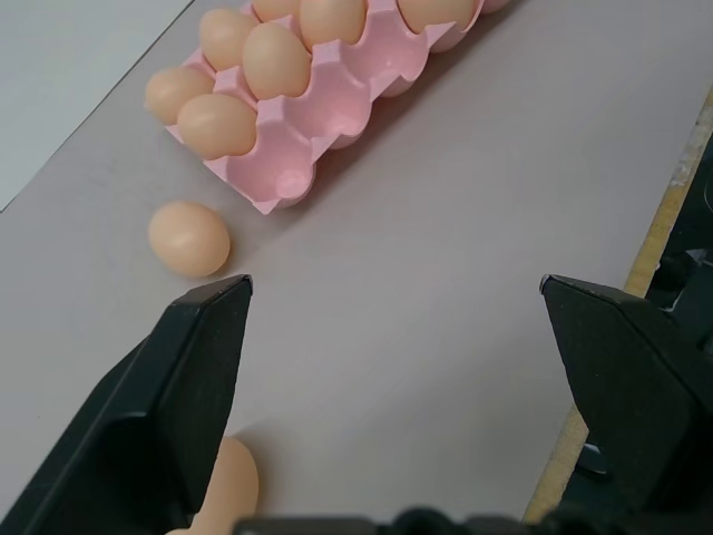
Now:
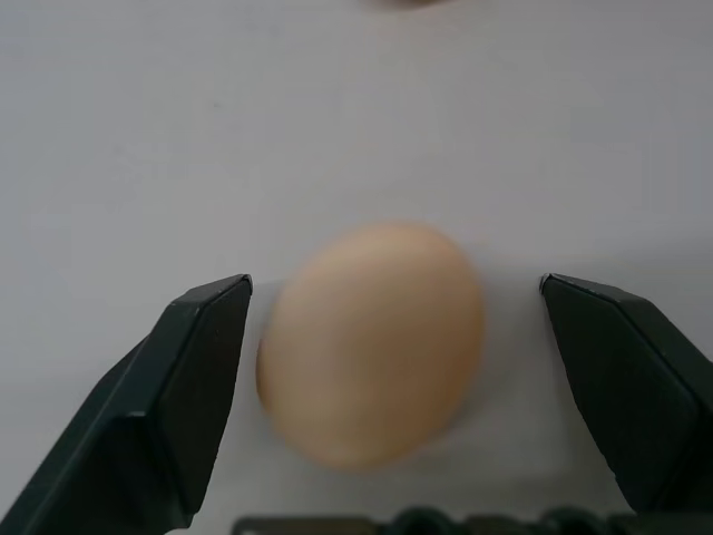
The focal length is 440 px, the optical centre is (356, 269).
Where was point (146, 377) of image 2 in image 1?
on the gripper
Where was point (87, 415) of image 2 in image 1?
on the gripper
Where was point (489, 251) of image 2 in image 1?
[270, 420]
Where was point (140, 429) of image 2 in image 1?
on the gripper
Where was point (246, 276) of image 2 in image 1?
on the gripper
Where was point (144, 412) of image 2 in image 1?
on the gripper
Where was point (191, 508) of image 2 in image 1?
on the gripper
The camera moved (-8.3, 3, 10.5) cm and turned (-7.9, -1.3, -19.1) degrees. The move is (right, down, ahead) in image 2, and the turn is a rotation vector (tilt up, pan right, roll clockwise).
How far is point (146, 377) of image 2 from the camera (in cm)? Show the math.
Match in image 1: it moves with the camera, so can't triangulate
Estimated depth ≈ 6.2 cm
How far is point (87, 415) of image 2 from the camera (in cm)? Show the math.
Match in image 1: it moves with the camera, so can't triangulate
Estimated depth ≈ 5.9 cm
